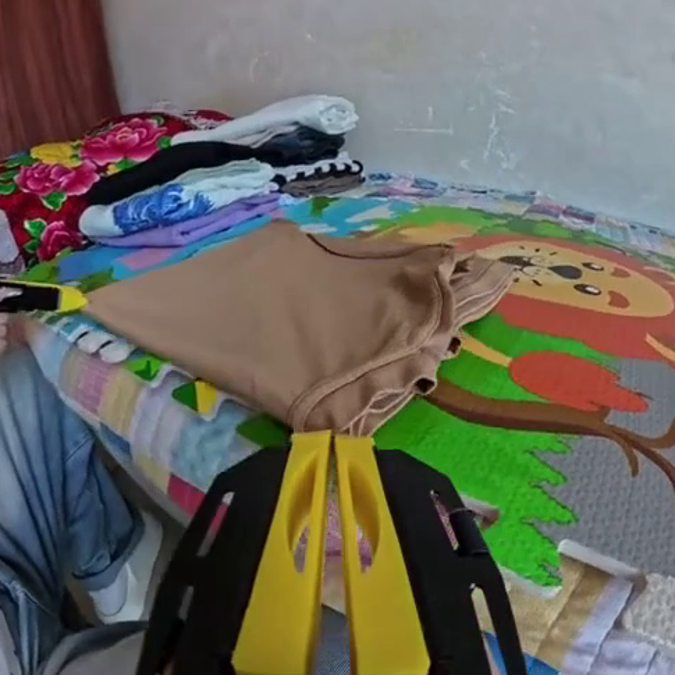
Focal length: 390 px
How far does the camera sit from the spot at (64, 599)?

Somewhere near 20.2 inches.

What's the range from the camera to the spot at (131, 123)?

59.7 inches or so.

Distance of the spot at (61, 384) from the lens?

About 23.7 inches.

